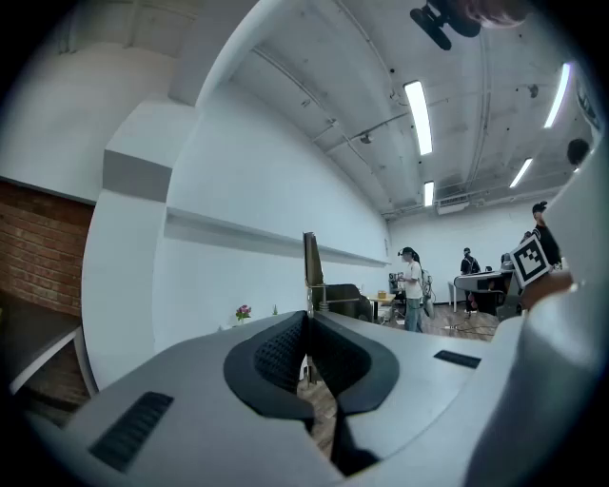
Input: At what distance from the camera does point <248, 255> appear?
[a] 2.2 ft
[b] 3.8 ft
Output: [b]
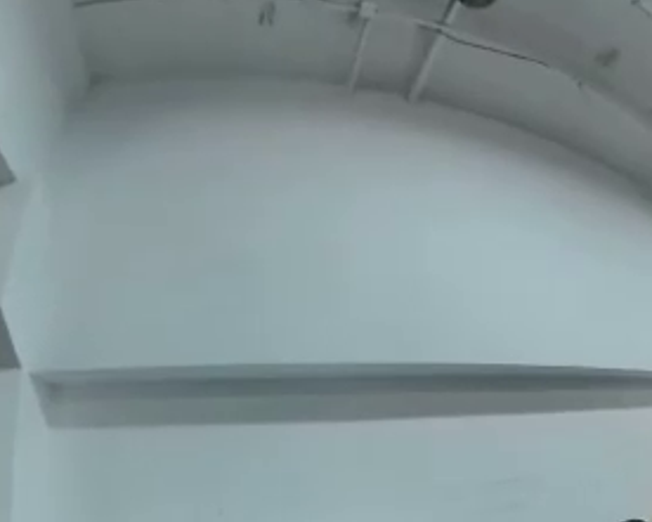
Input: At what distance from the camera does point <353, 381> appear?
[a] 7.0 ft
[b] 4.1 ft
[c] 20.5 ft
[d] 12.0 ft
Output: [b]
